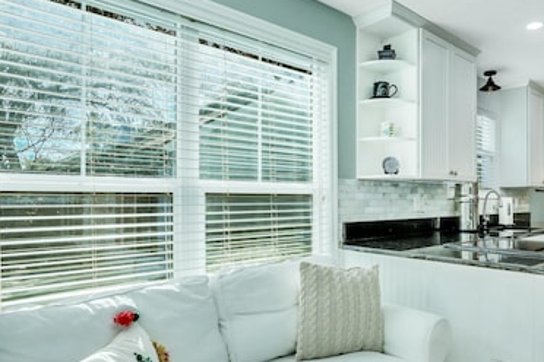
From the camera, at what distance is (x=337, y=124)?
2899mm

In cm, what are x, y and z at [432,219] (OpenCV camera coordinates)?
(142, 34, 357)

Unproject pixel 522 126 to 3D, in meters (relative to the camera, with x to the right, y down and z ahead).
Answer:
(2.66, -0.58, 4.19)

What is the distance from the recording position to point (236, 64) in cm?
253

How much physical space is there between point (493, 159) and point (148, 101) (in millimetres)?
3713

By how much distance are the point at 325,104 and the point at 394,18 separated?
73cm

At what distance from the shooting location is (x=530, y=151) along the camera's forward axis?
13.5ft

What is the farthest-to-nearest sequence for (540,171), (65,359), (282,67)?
1. (540,171)
2. (282,67)
3. (65,359)

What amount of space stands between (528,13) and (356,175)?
162 cm

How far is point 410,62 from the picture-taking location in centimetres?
301

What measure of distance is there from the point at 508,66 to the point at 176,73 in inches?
122

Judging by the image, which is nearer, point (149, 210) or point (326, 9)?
point (149, 210)

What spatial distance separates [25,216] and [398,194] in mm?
2443

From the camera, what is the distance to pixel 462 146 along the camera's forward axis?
332cm

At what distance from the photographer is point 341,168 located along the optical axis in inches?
116

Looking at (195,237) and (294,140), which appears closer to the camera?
(195,237)

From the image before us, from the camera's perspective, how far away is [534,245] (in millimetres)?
2412

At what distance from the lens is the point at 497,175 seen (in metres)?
4.36

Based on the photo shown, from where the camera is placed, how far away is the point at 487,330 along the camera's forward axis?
6.53ft

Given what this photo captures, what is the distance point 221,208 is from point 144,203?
16.7 inches

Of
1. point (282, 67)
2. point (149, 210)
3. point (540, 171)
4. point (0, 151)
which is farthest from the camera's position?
point (540, 171)

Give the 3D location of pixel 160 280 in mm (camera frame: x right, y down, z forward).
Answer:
(-532, 499, 2210)
